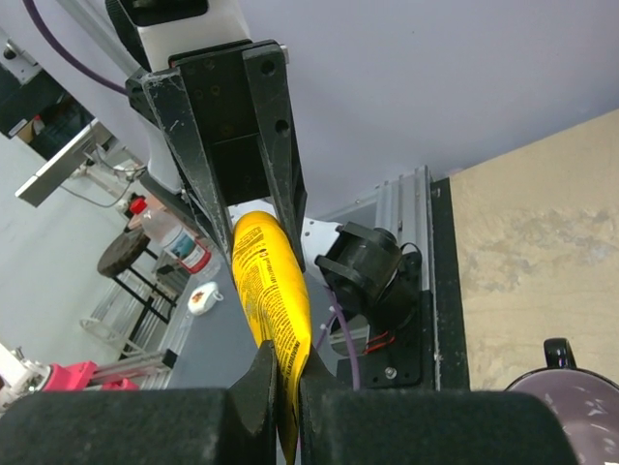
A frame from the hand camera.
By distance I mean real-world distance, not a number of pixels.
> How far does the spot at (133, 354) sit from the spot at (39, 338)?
approx. 21.7 in
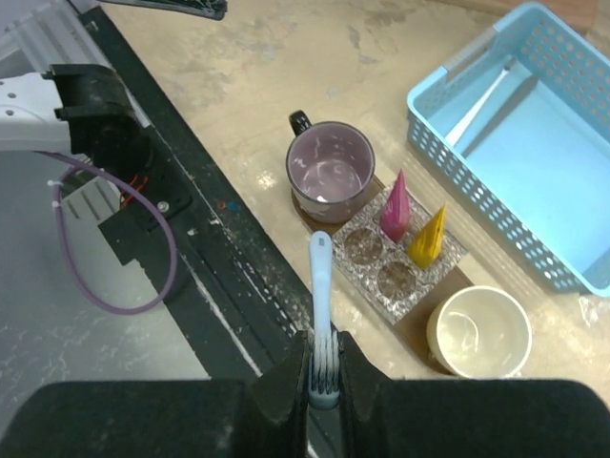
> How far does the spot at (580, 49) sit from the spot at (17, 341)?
approx. 29.3 in
